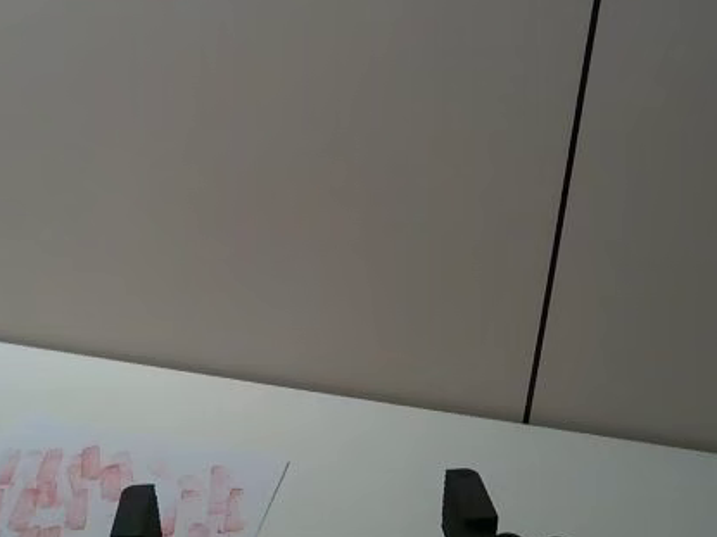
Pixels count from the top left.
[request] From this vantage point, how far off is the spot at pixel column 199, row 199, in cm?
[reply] 53.4 cm
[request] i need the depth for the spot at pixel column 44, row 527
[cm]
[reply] 38.1 cm
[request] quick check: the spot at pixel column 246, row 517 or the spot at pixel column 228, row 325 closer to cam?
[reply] the spot at pixel column 246, row 517
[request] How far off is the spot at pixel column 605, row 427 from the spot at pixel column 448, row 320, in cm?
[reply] 14.3 cm
